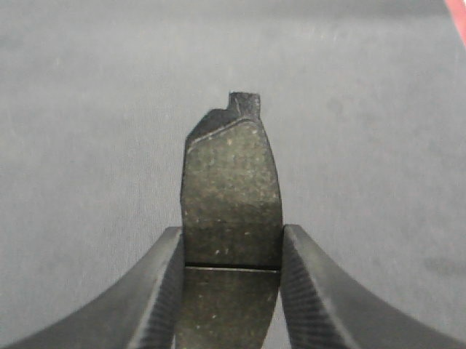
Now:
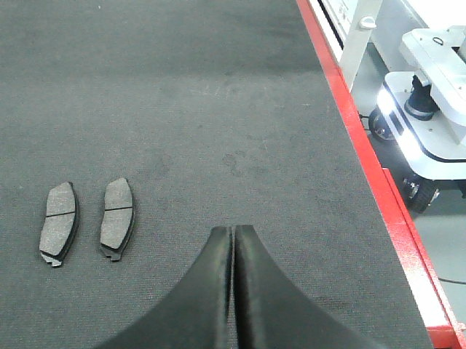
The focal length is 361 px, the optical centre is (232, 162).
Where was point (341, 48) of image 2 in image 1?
out of view
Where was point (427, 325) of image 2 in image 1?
out of view
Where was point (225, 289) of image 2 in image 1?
on the gripper
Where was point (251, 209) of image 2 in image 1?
[359, 156]
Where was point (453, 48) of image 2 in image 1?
out of view
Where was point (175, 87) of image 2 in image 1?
[277, 29]
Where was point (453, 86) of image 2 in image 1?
out of view
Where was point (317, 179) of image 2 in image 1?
[441, 131]
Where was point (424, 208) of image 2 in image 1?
out of view
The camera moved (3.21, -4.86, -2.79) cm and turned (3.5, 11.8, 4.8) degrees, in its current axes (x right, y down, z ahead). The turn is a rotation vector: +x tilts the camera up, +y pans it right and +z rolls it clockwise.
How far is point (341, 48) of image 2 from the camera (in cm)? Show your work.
Same point in image 1: out of view, so can't triangulate
Depth by eye: about 72.5 cm
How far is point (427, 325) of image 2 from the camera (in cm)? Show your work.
Same point in image 1: out of view, so can't triangulate
Depth by eye: about 37.2 cm
